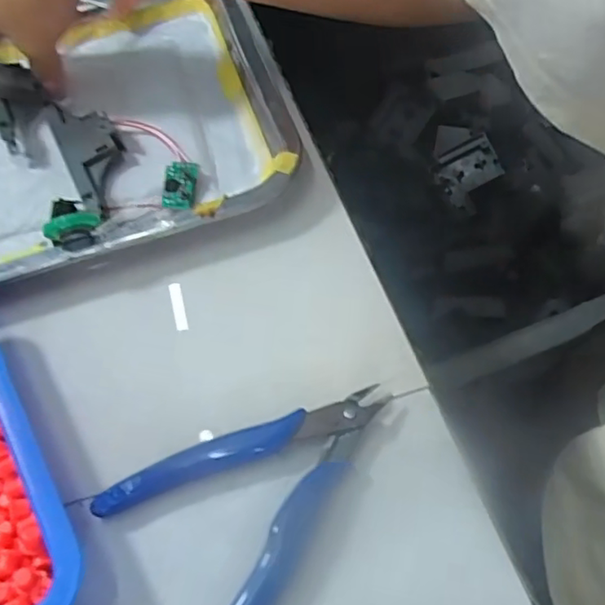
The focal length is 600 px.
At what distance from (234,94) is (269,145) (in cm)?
6.1

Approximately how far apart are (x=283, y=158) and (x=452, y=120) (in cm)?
47.5

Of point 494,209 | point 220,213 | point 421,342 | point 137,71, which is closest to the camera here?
point 220,213

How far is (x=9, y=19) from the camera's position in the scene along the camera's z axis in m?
0.346

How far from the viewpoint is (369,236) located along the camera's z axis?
681 millimetres

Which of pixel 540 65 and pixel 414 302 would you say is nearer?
pixel 540 65

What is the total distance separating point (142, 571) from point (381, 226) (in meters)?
0.517

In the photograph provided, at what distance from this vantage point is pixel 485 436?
0.446 meters

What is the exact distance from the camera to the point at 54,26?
35.2cm

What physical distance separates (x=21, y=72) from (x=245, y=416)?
301 millimetres

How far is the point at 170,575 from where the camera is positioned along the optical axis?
0.230 m

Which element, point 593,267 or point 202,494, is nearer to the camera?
point 202,494

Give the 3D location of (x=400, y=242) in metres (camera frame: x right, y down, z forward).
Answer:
(0.111, -0.068, 0.680)

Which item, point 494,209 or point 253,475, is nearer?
point 253,475

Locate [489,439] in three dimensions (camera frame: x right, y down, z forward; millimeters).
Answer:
(138, 101, 443)

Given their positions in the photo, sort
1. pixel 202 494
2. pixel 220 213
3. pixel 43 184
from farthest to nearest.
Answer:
pixel 43 184, pixel 220 213, pixel 202 494

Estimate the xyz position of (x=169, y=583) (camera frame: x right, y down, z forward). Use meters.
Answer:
(-0.051, 0.106, 0.228)

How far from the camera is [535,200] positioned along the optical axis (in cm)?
71.4

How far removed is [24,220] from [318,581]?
10.03 inches

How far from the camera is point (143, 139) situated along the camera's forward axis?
378 mm

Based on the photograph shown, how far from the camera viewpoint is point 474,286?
643 millimetres

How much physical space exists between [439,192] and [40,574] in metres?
0.621

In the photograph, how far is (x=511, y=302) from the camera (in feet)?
2.022
